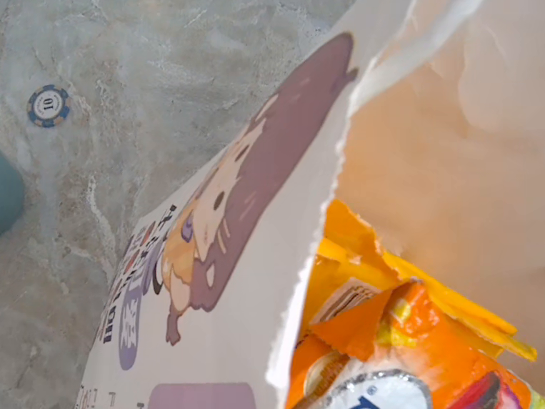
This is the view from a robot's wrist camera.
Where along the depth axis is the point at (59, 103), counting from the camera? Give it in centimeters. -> 45.9 centimetres
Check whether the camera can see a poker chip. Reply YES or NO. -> YES
